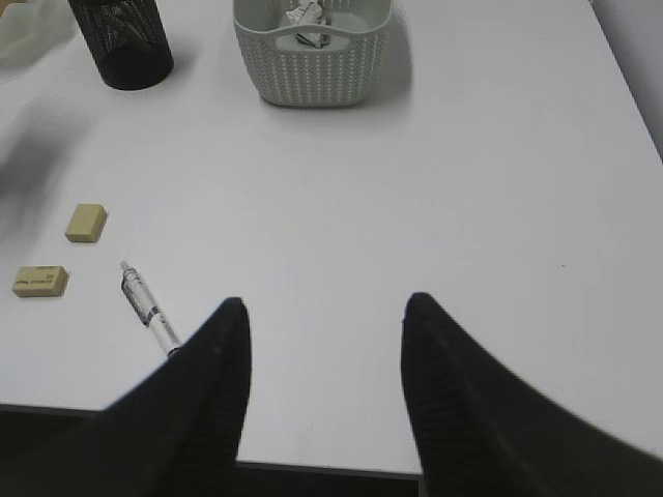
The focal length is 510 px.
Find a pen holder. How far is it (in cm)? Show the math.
Position in the image: (122, 30)
Edge pixels: (90, 49), (162, 25)
Span in pixels = √((162 - 90)² + (49 - 25)²) = 76 px
Physical span ≈ 7.4 cm
Depth = focal length · physical span / span in pixels = 510 · 7.4 / 76 = 49.7 cm
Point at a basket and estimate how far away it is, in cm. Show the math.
Position in the image: (293, 75)
Edge pixels: (242, 53), (382, 53)
Span in pixels = 382 - 242 = 140 px
Physical span ≈ 13.1 cm
Depth = focal length · physical span / span in pixels = 510 · 13.1 / 140 = 47.7 cm
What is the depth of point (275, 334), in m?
0.367
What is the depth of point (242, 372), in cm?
10.9
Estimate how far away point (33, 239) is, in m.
0.422
